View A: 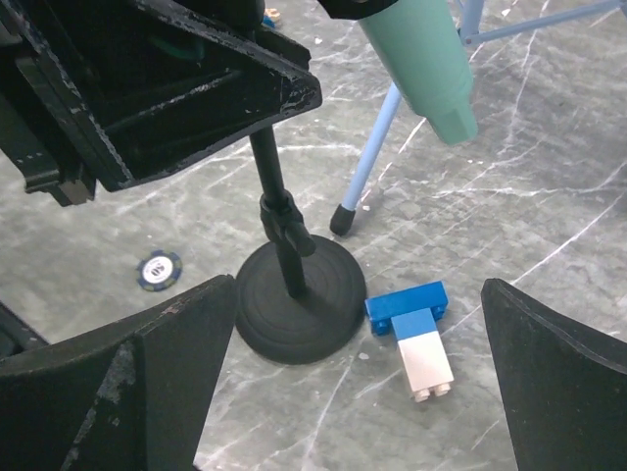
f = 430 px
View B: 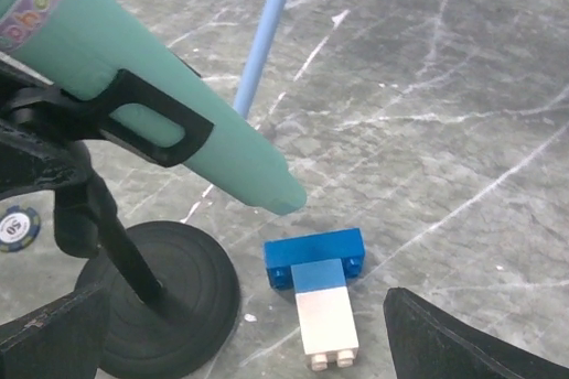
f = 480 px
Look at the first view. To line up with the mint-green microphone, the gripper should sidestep right.
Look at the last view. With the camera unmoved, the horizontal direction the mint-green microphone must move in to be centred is right.
